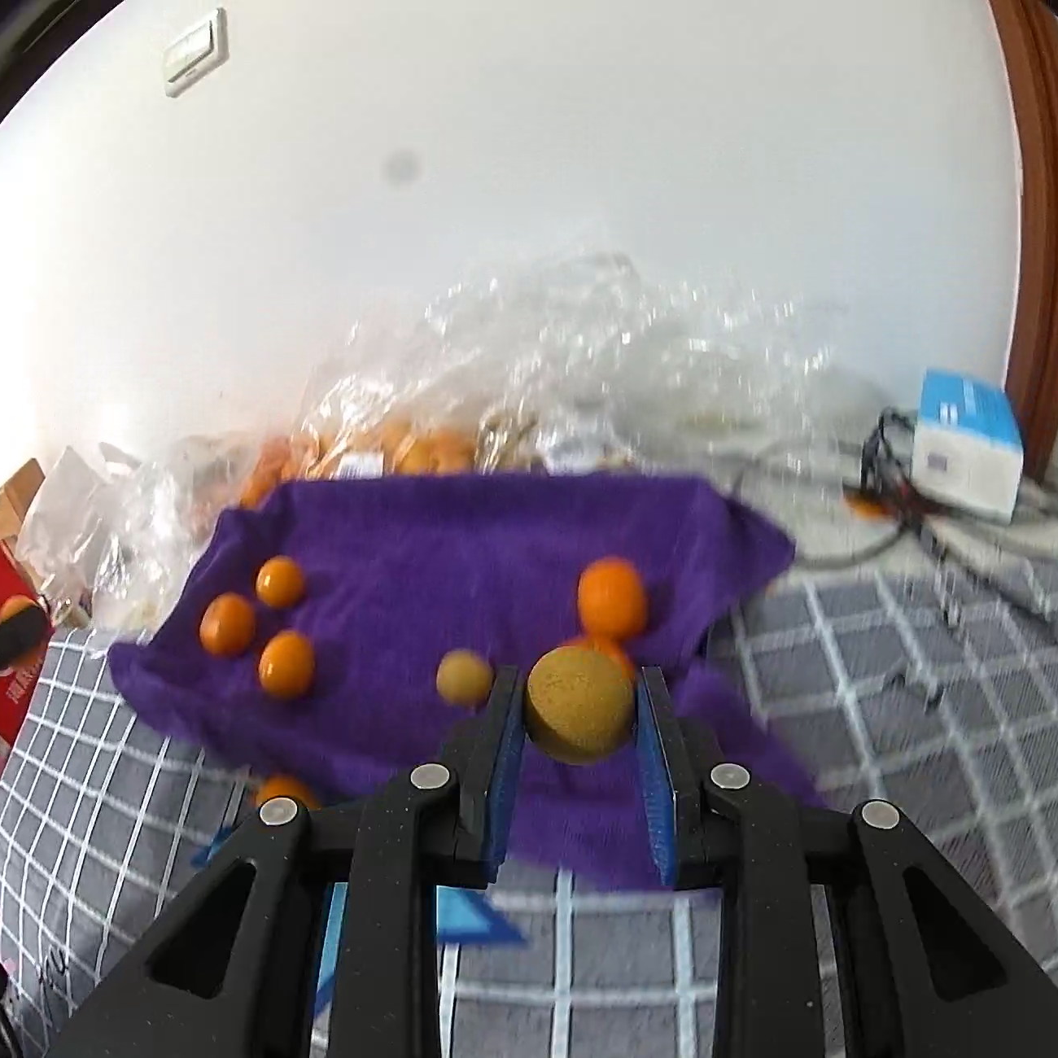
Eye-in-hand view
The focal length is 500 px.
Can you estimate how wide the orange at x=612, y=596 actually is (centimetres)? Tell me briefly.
For the orange at x=612, y=596, the width is 3.1 centimetres.
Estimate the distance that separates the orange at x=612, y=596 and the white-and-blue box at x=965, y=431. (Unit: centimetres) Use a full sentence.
As the crow flies, the orange at x=612, y=596 to the white-and-blue box at x=965, y=431 is 27.4 centimetres.
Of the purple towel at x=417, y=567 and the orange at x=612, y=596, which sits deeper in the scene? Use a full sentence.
Comparing the purple towel at x=417, y=567 with the orange at x=612, y=596, the object at greater depth is the purple towel.
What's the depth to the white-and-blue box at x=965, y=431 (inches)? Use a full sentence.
The white-and-blue box at x=965, y=431 is at a depth of 10.3 inches.
